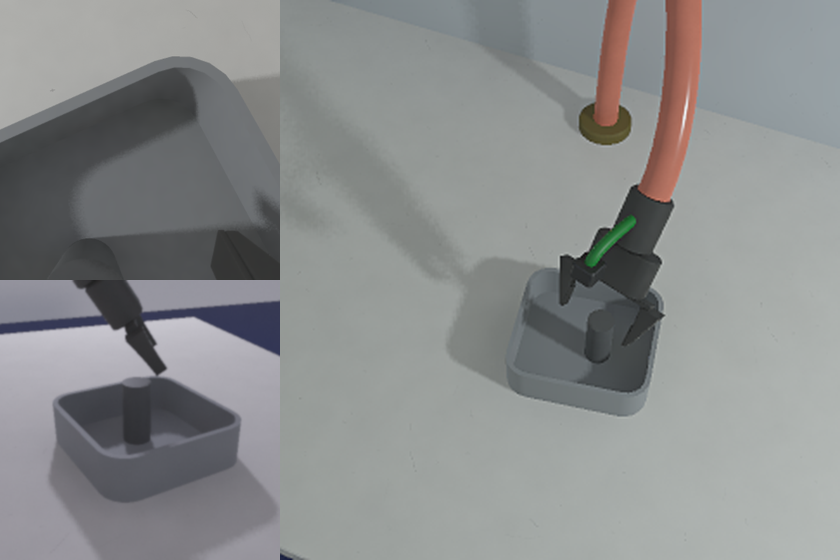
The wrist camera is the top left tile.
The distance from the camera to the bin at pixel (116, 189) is 205 millimeters.
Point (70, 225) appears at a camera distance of 196 millimeters.
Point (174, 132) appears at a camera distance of 219 millimeters.
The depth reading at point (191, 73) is 180 millimeters.
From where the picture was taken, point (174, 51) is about 234 millimeters away.
